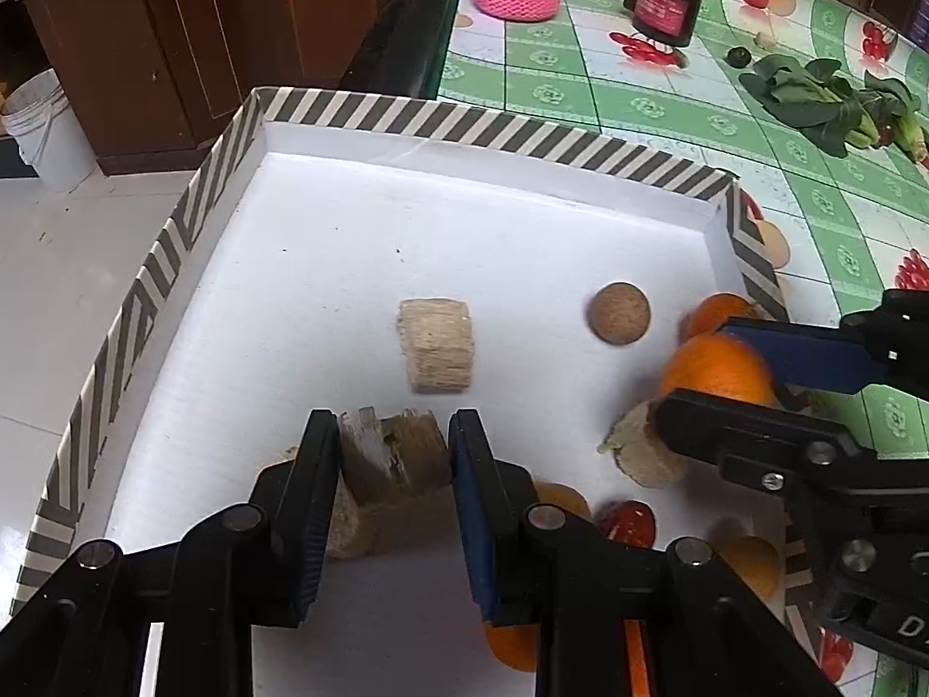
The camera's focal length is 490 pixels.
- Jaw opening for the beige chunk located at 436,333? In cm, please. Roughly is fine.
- The beige chunk located at 436,333: about 2 centimetres.
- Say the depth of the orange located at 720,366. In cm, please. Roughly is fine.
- The camera is 11 centimetres from the orange located at 720,366.
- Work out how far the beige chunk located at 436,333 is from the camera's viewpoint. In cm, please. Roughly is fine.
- The camera is 14 centimetres from the beige chunk located at 436,333.
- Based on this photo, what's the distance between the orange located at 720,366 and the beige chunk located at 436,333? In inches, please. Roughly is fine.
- It comes to 3 inches.
